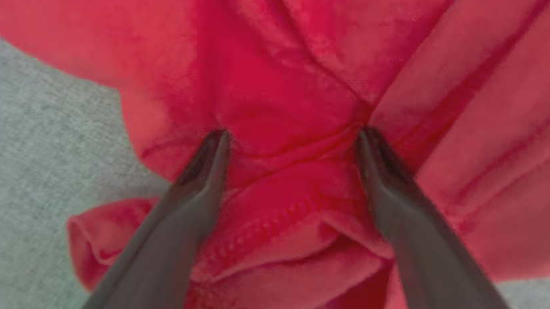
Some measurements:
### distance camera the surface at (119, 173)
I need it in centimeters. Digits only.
8.4

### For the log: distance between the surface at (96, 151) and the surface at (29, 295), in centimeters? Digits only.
4.5

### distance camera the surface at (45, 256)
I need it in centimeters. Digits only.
8.8

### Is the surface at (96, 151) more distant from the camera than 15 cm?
no

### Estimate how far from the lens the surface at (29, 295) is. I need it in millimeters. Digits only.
91

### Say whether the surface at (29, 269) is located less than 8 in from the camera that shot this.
yes

